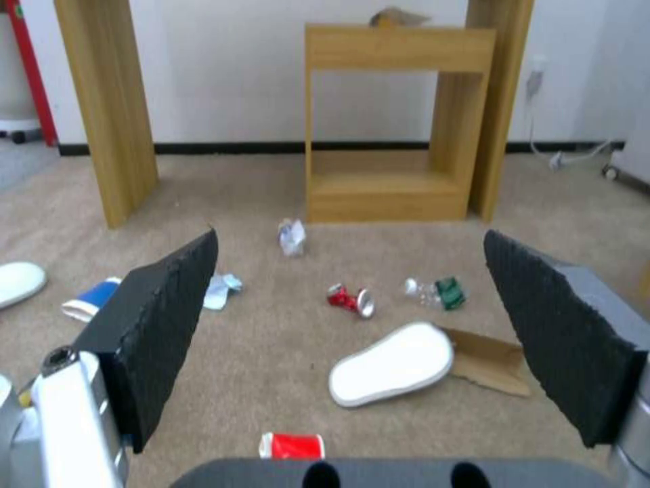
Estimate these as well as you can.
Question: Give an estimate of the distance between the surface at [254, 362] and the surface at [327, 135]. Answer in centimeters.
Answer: approximately 116.9cm

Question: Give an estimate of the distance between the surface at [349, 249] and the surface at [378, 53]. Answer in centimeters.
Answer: approximately 44.7cm

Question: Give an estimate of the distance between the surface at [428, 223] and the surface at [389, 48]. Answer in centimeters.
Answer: approximately 46.0cm

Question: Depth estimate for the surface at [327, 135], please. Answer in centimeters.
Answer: approximately 167.9cm

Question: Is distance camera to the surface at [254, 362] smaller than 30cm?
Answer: no

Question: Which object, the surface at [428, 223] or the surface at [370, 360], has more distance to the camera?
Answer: the surface at [428, 223]

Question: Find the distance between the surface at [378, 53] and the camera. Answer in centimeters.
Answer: approximately 96.1cm

